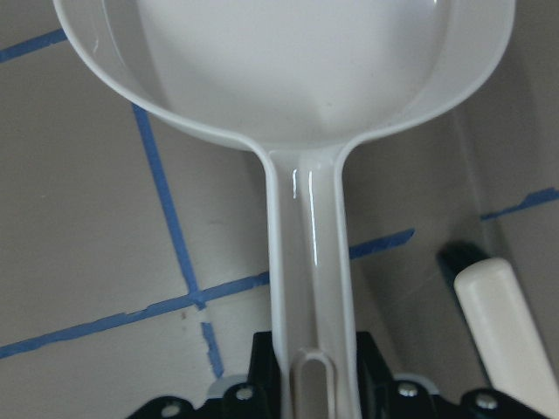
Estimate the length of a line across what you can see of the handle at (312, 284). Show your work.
True size ≈ 2.9 cm
Opposite edges: (271, 287), (350, 282)
Apparent size = √((350 - 271)² + (287 - 282)²) = 79 px
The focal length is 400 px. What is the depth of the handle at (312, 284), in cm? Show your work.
Distance from the camera = focal length × true size / apparent size = 400 × 2.9 / 79 = 14.7 cm
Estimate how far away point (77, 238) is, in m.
0.338
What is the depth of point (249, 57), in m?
0.236
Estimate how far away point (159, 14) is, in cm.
23.0
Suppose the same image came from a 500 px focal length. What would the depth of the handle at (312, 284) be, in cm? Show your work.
Distance from the camera = focal length × true size / apparent size = 500 × 2.9 / 79 = 18.4 cm
